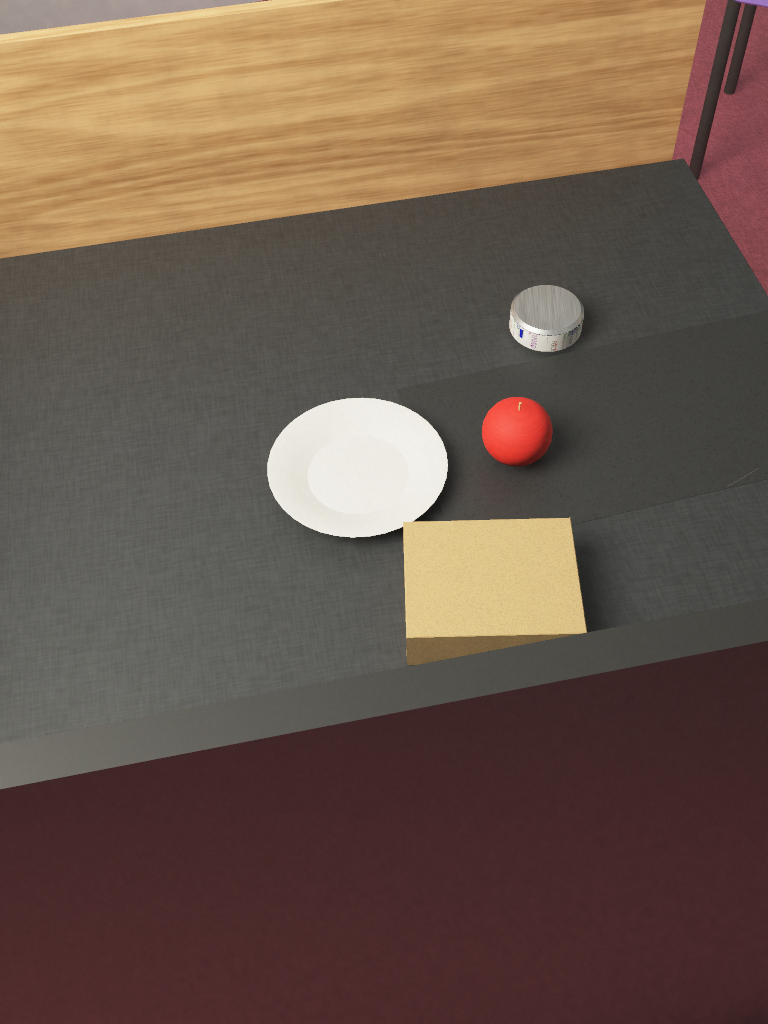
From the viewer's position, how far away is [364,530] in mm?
1110

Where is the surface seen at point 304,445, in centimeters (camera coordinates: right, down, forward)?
(-8.6, -7.2, 119.0)

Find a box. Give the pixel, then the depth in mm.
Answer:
(488,585), 1026 mm

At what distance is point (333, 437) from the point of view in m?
1.202

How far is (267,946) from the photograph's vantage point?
2.163ft

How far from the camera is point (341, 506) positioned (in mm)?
1146

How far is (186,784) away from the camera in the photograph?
1.522ft

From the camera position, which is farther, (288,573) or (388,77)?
(388,77)

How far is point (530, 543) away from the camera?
3.456 ft

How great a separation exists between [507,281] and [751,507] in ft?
1.387

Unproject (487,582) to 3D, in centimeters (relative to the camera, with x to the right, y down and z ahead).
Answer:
(9.7, 6.6, 102.8)

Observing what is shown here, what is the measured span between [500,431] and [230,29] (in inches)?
23.22

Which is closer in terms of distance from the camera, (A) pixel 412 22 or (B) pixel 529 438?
(B) pixel 529 438

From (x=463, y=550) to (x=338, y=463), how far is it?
7.94 inches

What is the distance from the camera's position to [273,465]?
116.3 cm

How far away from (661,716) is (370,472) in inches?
27.35

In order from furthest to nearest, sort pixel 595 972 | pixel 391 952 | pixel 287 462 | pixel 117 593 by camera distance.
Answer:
1. pixel 287 462
2. pixel 117 593
3. pixel 595 972
4. pixel 391 952

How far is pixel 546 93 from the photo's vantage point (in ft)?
4.722
